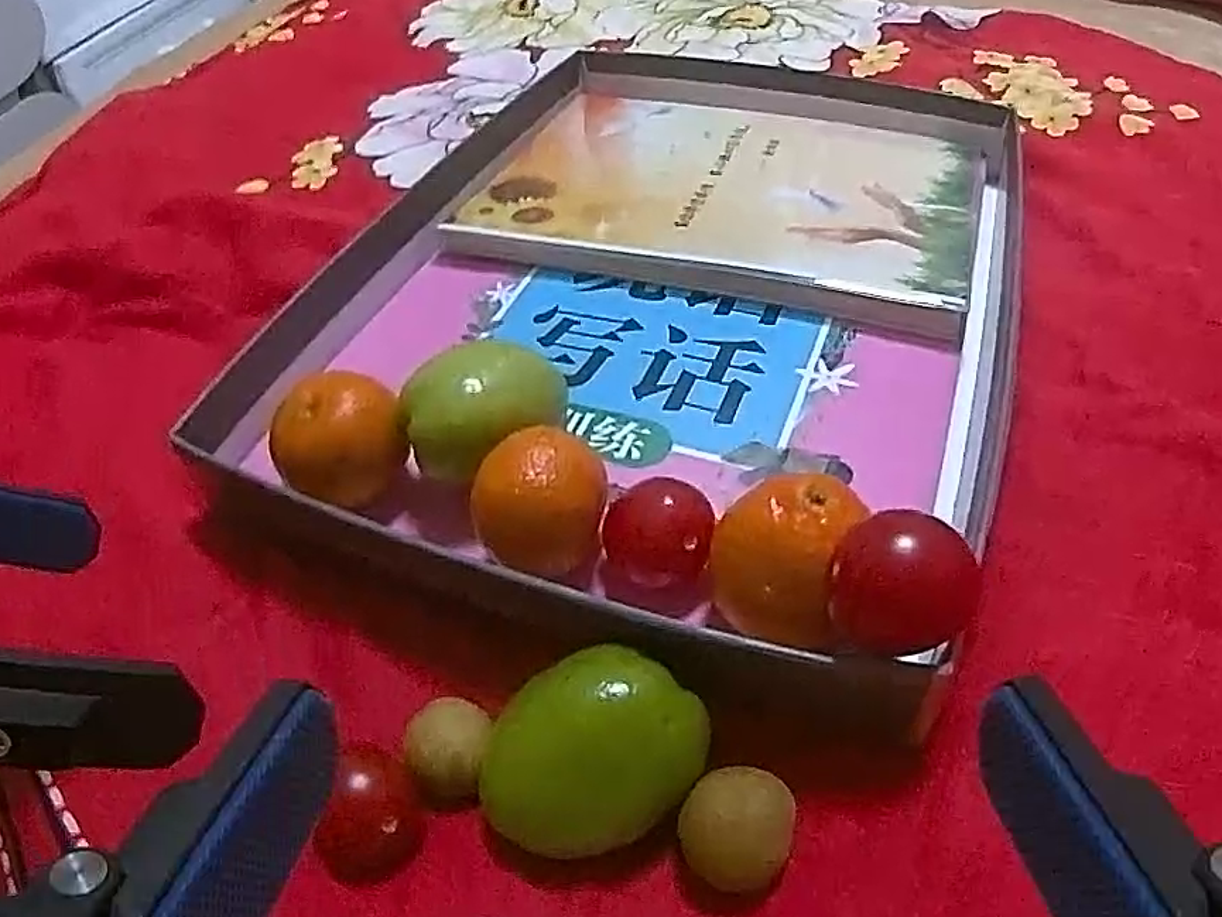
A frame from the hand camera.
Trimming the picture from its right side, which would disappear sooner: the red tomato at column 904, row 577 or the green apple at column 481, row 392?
the red tomato
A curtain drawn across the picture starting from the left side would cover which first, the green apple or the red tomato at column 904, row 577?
the green apple
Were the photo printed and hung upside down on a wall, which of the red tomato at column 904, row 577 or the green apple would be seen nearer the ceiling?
the red tomato
